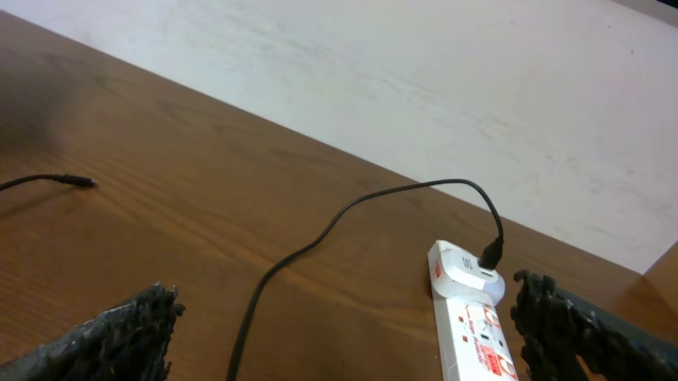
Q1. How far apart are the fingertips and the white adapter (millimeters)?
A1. Something like 280 mm.

